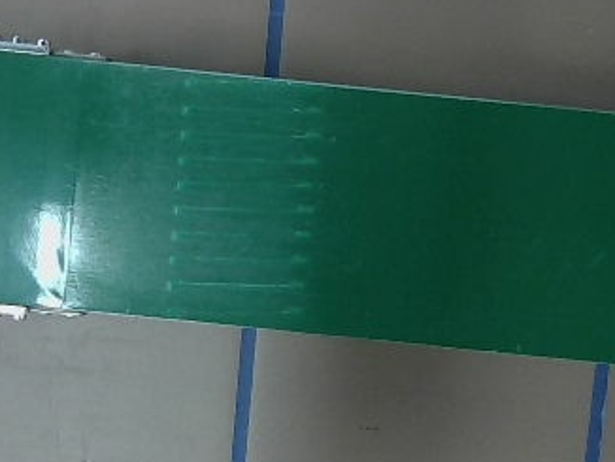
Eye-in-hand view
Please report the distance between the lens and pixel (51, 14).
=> 57.1 cm
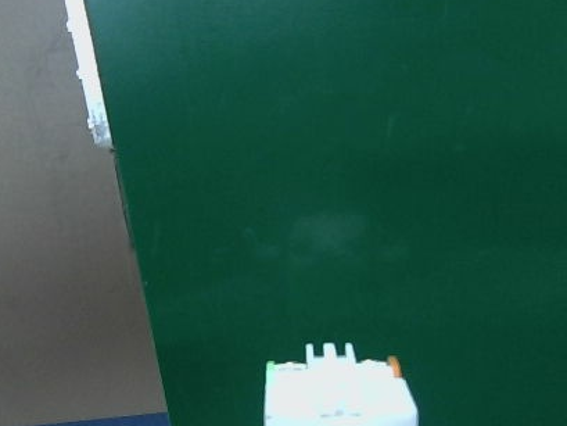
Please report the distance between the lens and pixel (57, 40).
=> 25.5 cm
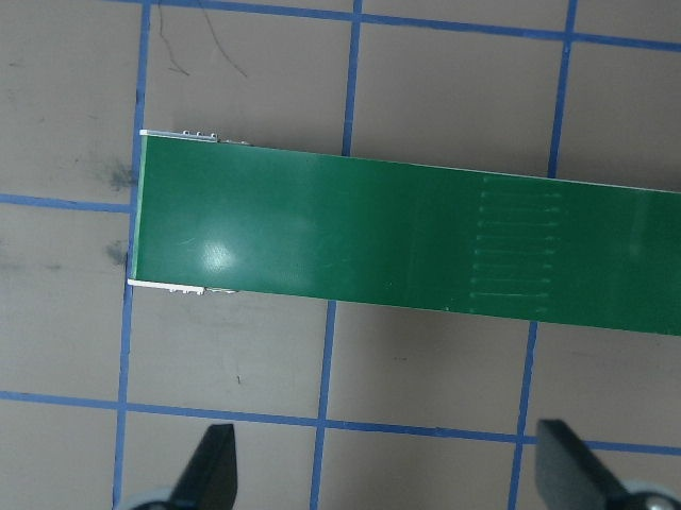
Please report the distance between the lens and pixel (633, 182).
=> 57.4 cm
